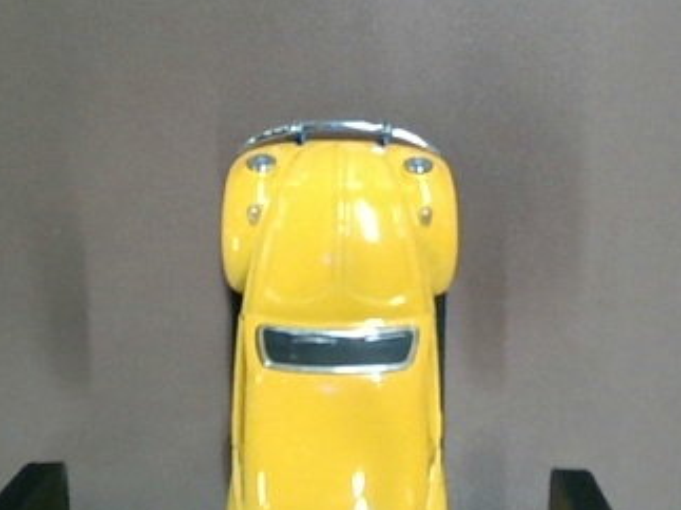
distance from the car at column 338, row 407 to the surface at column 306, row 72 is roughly 73 millimetres
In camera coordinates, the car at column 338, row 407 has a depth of 148 millimetres.
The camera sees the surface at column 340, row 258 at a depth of 146 millimetres.
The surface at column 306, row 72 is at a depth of 177 millimetres.
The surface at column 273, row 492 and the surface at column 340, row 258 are 44 millimetres apart.
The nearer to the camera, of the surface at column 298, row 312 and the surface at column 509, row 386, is the surface at column 298, row 312.
